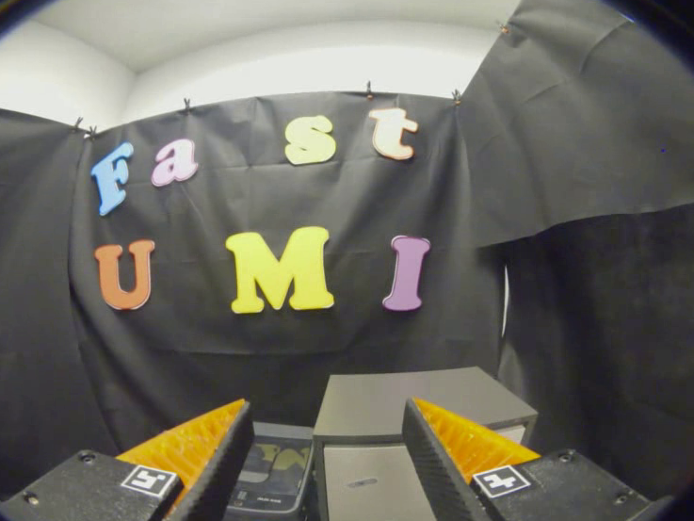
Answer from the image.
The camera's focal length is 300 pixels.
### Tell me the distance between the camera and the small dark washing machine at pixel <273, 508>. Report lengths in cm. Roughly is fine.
about 41 cm

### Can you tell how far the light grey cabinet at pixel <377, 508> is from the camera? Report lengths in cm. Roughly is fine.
about 39 cm

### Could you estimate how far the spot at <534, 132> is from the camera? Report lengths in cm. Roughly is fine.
about 66 cm

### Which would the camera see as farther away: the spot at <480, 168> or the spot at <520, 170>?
the spot at <480, 168>

